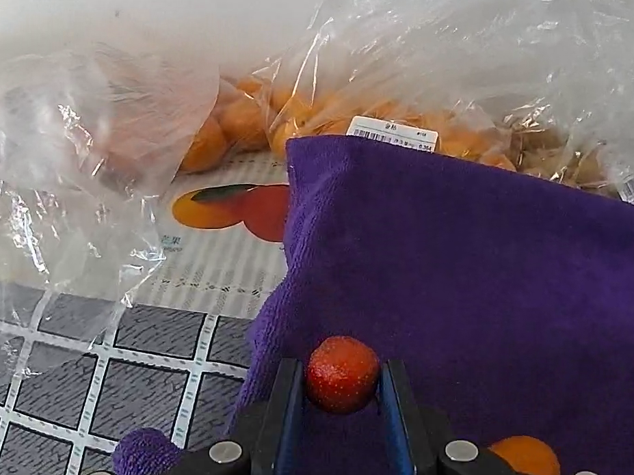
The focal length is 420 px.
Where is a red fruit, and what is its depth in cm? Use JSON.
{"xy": [341, 374], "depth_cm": 10.9}
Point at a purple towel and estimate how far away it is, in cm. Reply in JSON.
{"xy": [592, 325], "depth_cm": 18.4}
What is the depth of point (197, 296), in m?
0.189
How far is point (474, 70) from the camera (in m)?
0.269
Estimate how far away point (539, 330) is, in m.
0.182
